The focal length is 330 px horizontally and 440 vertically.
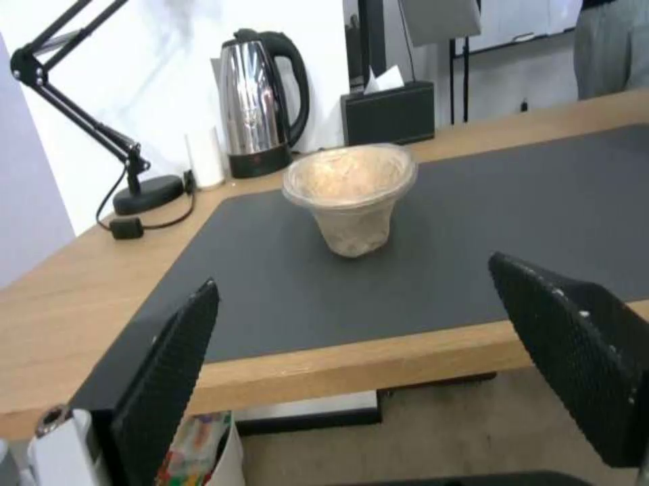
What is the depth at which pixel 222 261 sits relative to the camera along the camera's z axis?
0.397 m

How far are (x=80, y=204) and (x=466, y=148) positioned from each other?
40.28 inches

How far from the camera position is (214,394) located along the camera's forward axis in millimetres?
221

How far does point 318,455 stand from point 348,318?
1068 millimetres

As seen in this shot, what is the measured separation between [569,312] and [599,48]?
4.319 ft

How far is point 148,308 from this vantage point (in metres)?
0.337

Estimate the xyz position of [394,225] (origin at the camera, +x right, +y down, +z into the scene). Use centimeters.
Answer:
(8.7, -1.9, 40.3)

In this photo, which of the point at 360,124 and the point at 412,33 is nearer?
the point at 360,124

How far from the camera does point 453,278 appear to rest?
292 millimetres

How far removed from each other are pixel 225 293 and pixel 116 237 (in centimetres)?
32.5

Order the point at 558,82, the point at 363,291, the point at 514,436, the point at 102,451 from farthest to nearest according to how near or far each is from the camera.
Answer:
the point at 558,82
the point at 514,436
the point at 363,291
the point at 102,451

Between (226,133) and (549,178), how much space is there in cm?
61.2

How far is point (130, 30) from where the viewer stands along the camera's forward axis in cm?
79.3

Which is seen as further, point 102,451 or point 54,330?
point 54,330

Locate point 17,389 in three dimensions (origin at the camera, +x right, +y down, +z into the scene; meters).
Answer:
(-0.243, 0.085, 0.259)

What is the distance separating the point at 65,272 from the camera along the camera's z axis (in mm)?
462

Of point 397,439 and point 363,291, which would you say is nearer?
point 363,291

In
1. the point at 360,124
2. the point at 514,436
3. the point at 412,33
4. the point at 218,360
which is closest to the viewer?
the point at 218,360

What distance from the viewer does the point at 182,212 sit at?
61.4 centimetres

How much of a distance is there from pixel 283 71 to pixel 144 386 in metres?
0.799

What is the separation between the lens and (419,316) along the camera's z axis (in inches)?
9.92

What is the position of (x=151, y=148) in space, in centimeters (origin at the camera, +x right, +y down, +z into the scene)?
(-46.3, -19.7, 88.2)

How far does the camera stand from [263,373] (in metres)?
0.223
